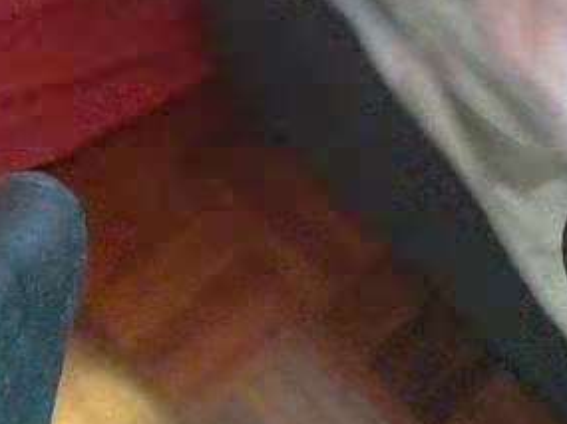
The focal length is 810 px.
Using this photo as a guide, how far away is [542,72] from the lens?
0.292 metres

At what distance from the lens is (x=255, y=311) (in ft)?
2.059

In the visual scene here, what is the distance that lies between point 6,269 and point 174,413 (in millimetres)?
543

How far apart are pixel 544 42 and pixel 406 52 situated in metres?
0.136

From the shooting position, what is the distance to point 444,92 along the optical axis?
41.4 centimetres

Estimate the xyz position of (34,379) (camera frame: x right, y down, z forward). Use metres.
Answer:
(-0.024, 0.016, 0.078)

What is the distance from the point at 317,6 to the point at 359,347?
276mm

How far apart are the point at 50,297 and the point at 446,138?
363mm

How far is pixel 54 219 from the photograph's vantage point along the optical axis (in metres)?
0.089

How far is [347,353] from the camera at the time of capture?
2.023 ft

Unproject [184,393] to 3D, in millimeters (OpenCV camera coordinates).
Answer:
(-75, 133, 602)

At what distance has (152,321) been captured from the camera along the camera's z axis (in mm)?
621

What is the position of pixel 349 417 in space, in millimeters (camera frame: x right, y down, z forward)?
(47, 150, 600)

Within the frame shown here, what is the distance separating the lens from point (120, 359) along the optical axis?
2.001 feet

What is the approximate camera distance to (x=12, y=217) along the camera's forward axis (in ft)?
0.274

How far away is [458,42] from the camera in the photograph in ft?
1.245

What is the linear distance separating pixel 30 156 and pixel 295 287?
0.769 ft
